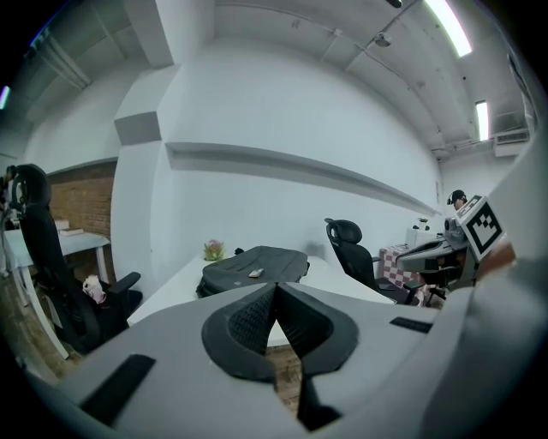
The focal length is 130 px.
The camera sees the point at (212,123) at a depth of 728 millimetres.
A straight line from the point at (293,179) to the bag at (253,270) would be 809 millimetres long.
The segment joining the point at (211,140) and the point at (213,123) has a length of 134 millimetres.
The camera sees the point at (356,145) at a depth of 1031 millimetres.
